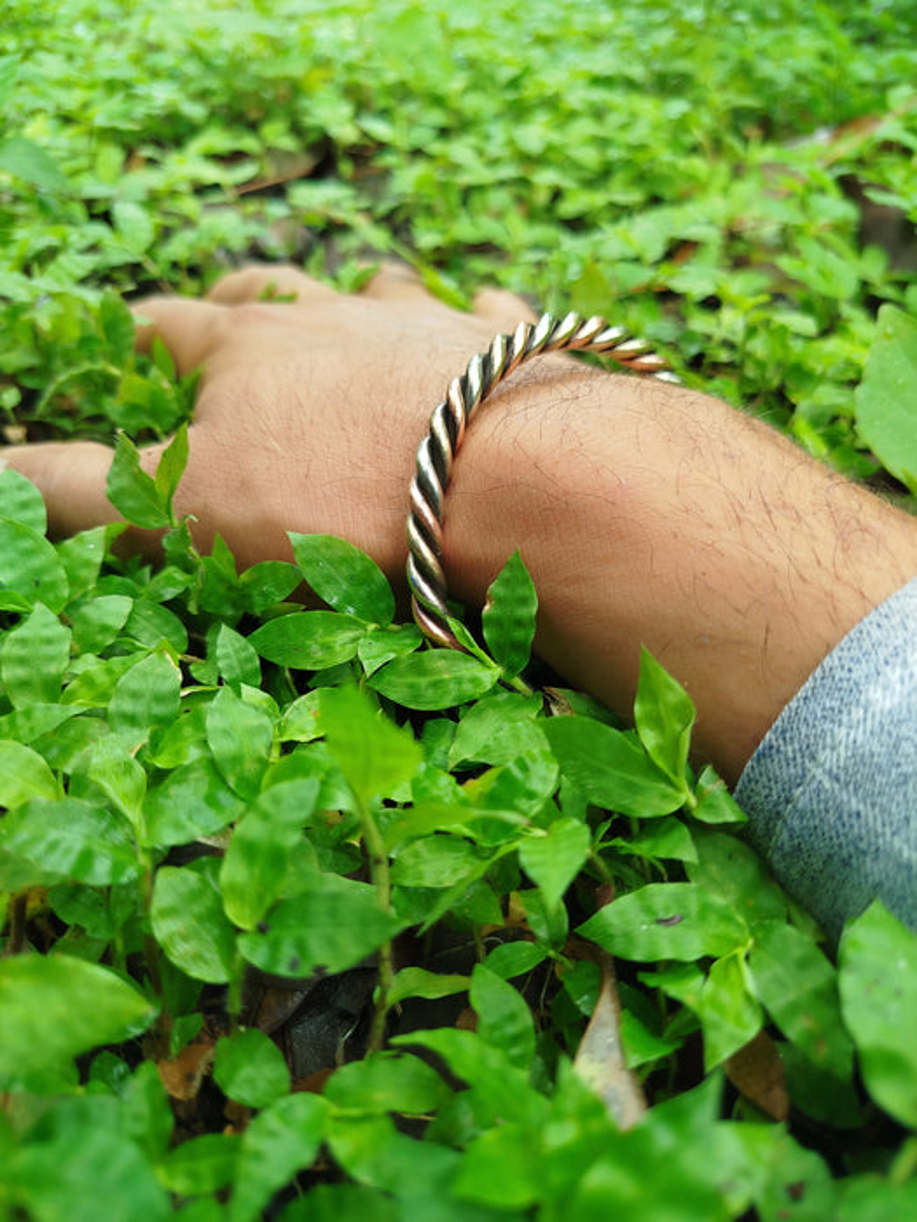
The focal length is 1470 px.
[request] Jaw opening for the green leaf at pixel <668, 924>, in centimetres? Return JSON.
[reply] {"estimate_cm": 1.1}
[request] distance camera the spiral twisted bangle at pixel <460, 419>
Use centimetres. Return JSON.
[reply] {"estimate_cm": 29.2}
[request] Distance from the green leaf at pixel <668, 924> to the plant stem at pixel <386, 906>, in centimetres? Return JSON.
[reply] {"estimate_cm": 4.4}
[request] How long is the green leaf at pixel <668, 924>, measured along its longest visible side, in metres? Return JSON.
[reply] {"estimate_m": 0.025}
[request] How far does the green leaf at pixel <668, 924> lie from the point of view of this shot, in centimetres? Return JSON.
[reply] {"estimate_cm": 22.6}
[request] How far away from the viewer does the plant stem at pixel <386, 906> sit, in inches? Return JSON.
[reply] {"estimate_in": 8.5}
